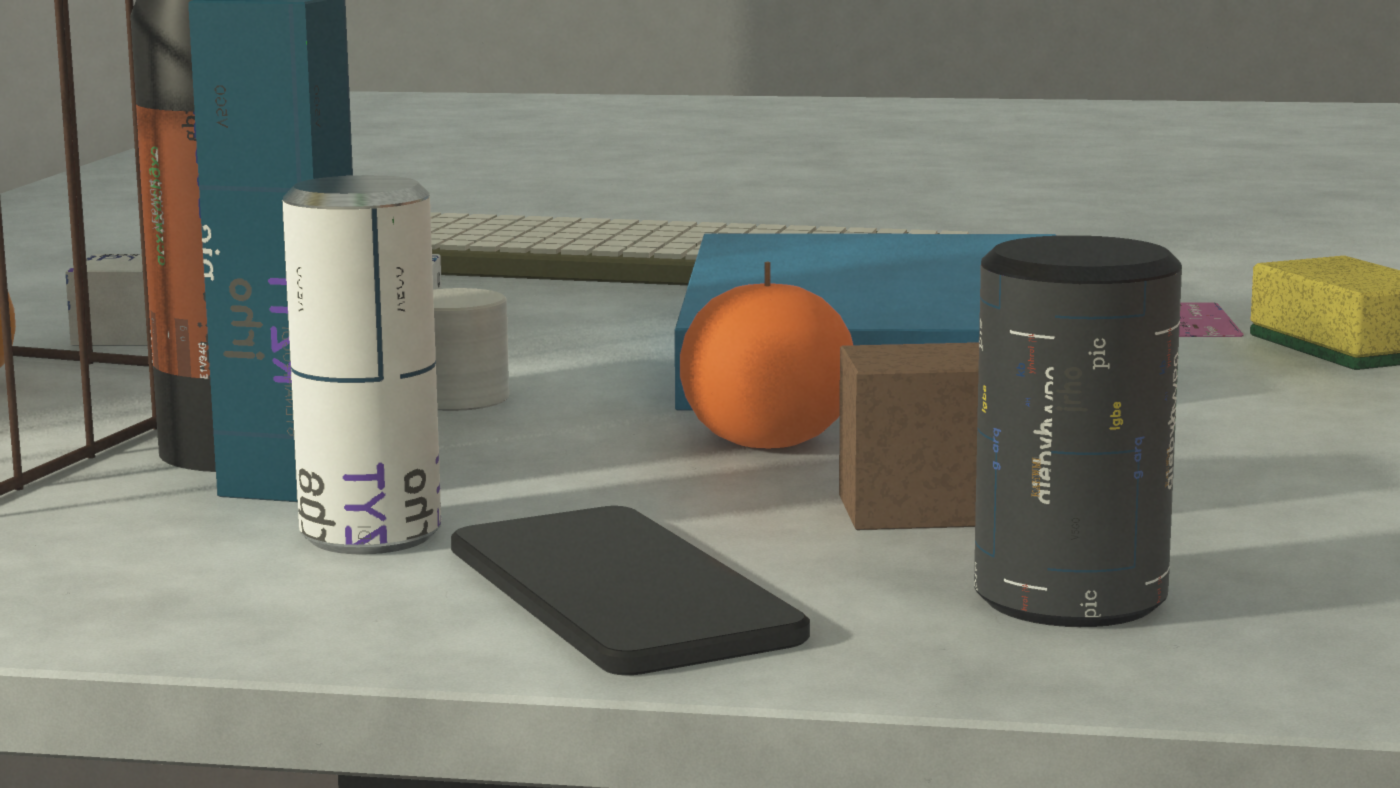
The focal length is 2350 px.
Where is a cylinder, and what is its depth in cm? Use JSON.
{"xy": [470, 348], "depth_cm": 106.8}
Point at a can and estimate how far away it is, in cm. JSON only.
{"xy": [363, 362], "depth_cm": 84.3}
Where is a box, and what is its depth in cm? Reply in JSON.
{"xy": [244, 174], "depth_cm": 90.3}
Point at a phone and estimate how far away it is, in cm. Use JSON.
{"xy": [628, 590], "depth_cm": 79.6}
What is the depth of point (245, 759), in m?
0.743
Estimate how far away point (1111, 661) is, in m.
0.749
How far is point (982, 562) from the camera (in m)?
0.796
